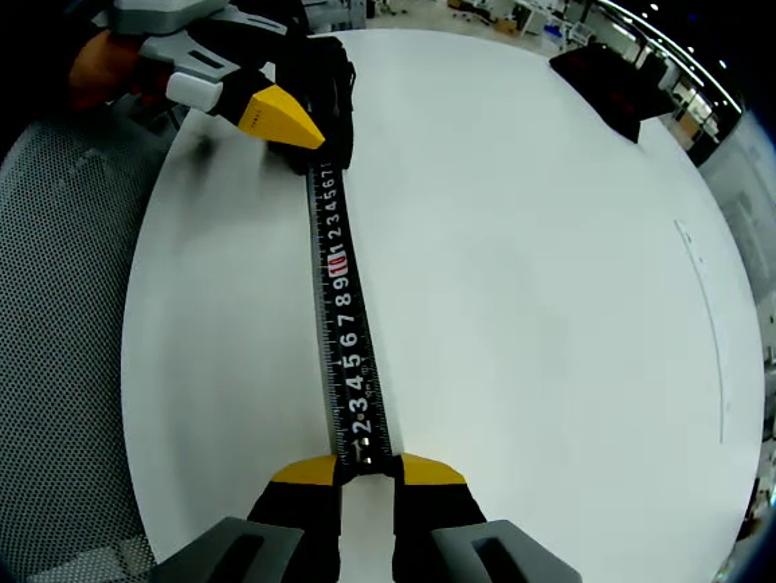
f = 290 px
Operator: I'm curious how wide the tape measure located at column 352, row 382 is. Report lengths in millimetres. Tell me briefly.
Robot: Probably around 21 millimeters.
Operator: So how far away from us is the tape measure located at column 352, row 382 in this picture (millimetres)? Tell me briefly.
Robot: Roughly 115 millimeters from the viewpoint.
